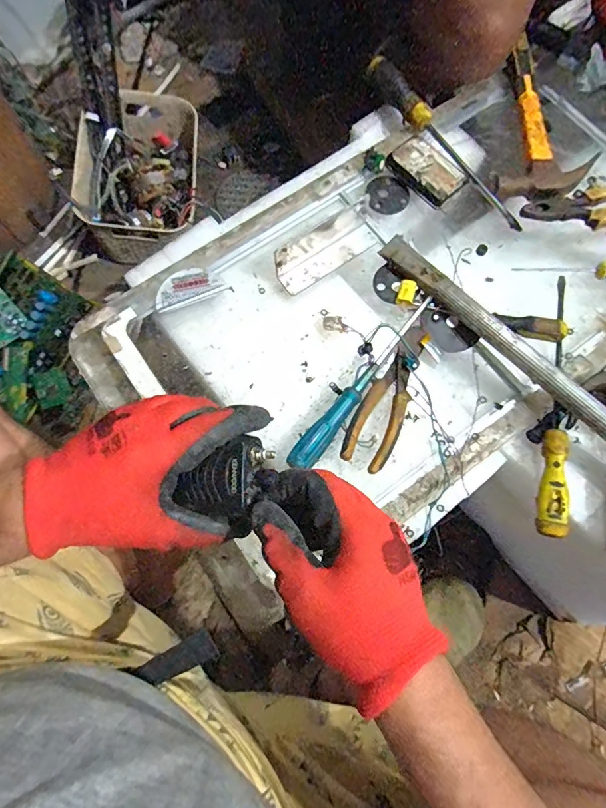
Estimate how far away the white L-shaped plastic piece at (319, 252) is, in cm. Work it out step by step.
Edge pixels: (277, 278), (367, 224)
Physical size parallel to the image plane ≈ 12.4 cm
Size in the image = √((367 − 277)² + (278 − 224)²) = 105 px
Focal length ≈ 440 px
Depth = focal length × physical size ÷ size in the image = 440 × 12.4 ÷ 105 = 52.0 cm
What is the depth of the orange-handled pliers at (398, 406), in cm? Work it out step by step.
Edge pixels: (427, 331), (368, 470)
Physical size parallel to the image plane ≈ 16.5 cm
Size in the image = √((427 − 368)² + (470 − 331)²) = 151 px
Depth = focal length × physical size ÷ size in the image = 440 × 16.5 ÷ 151 = 48.1 cm
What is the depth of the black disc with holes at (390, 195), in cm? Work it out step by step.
Edge pixels: (366, 193), (409, 193)
Physical size parallel to the image plane ≈ 5.6 cm
Size in the image = 409 − 366 = 43 px
Depth = focal length × physical size ÷ size in the image = 440 × 5.6 ÷ 43 = 57.3 cm
